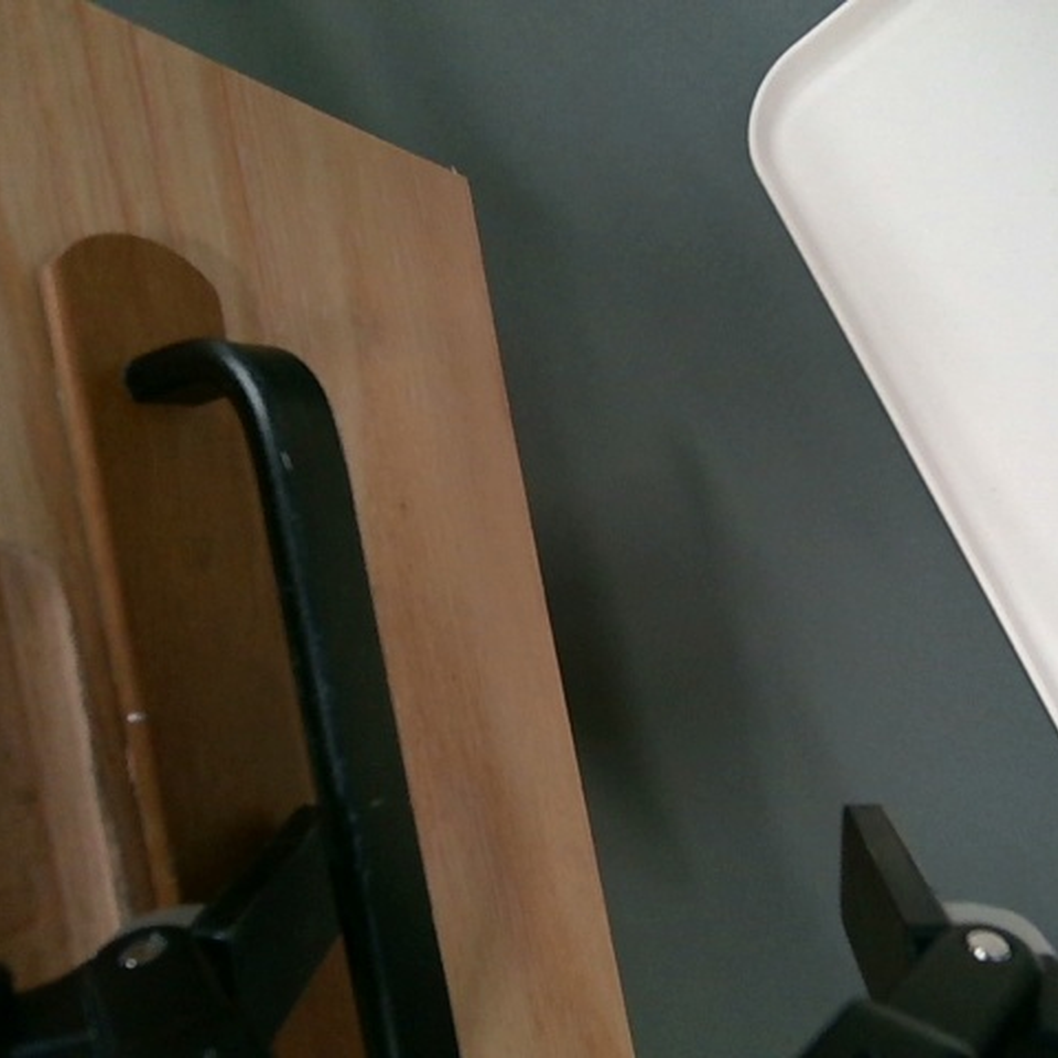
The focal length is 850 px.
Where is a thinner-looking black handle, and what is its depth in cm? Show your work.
Position in the image: (289, 430)
Edges: (208, 339), (451, 1015)
Size in the image = sqrt((451 - 208)^2 + (1015 - 339)^2) = 718 px
Actual size: about 10.6 cm
Distance from the camera = focal length * actual size / size in the image = 850 * 10.6 / 718 = 12.5 cm
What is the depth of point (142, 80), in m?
0.159
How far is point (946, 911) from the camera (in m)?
0.107
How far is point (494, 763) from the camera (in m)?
0.200
